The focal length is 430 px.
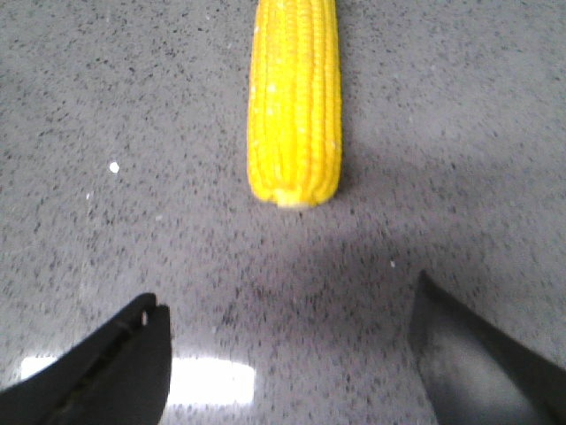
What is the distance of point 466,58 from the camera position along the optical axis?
28.0 cm

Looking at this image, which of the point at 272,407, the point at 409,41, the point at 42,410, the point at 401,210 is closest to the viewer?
the point at 42,410

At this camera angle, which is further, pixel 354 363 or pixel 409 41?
pixel 409 41

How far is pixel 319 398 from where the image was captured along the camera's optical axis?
0.238m

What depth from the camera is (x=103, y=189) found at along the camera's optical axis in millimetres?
258

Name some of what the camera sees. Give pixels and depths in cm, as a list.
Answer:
- corn (294, 98): 22.6 cm

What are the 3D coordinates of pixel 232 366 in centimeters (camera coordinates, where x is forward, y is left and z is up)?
(24.0, 2.6, -9.0)

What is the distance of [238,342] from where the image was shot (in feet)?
0.797

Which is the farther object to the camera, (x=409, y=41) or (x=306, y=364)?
(x=409, y=41)

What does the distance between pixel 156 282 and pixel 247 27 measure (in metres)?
0.169

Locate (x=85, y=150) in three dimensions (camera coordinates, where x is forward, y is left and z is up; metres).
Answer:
(0.263, 0.117, 0.031)

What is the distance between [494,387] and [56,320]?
23.5cm

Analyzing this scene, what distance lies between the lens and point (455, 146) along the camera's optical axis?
0.268 meters

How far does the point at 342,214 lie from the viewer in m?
0.258

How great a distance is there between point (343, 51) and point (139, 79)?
13.0 centimetres

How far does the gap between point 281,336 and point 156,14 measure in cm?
21.5

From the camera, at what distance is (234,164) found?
0.263 metres

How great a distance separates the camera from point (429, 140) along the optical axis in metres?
0.269
